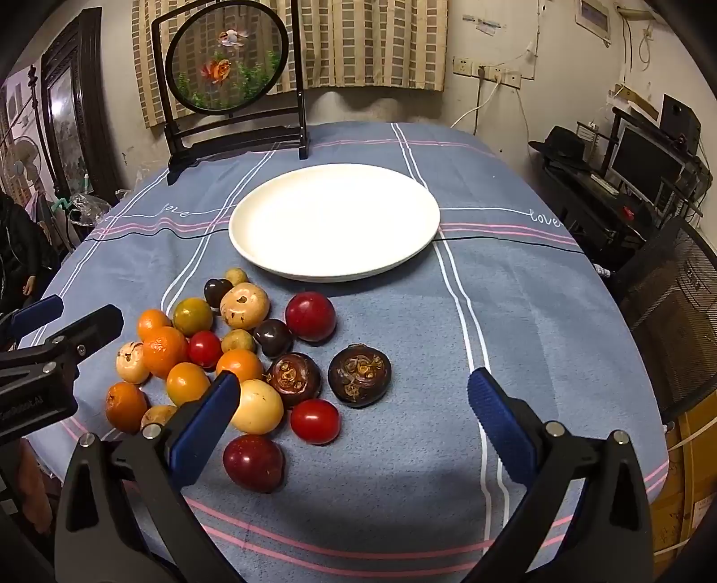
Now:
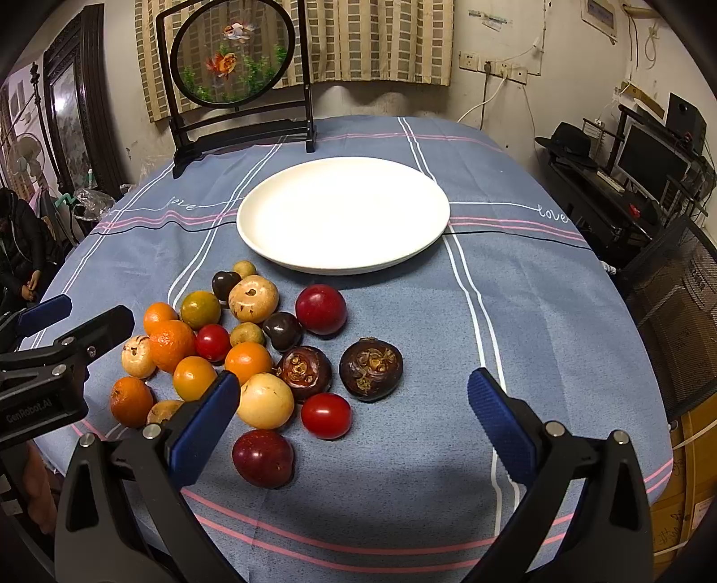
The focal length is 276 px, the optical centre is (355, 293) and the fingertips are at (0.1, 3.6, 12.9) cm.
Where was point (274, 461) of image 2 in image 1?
[265, 465]
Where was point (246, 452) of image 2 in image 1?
[237, 456]
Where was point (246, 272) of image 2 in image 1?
[238, 279]
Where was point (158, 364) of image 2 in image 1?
[151, 370]
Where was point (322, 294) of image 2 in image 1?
[311, 302]
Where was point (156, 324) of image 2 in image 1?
[150, 330]
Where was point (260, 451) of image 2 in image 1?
[250, 456]
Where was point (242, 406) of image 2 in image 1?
[239, 408]
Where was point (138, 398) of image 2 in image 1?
[132, 403]
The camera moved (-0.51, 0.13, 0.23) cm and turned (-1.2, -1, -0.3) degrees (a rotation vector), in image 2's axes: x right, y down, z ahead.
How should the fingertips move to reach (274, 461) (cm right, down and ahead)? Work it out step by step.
Same point in image 1: (265, 465)
Lens distortion: too large to triangulate
Depth by eye ≈ 13.6 cm
Right of the camera ≈ -4.7 cm
Down from the camera ≈ 9.9 cm
From the fingertips = (right, down, depth) − fingertips = (-4.7, 9.9, 13.6) − (0.1, 3.6, 12.9) = (-4.8, 6.3, 0.7) cm
Would the fingertips close on that exact spot? no
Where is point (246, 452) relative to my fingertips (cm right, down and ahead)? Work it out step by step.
Same point in image 1: (237, 456)
Lens distortion: too large to triangulate
Depth by eye ≈ 13.4 cm
Right of the camera ≈ -6.4 cm
Down from the camera ≈ 9.4 cm
From the fingertips = (right, down, depth) − fingertips = (-6.4, 9.4, 13.4) − (0.1, 3.6, 12.9) = (-6.5, 5.8, 0.5) cm
Would the fingertips close on that exact spot? no
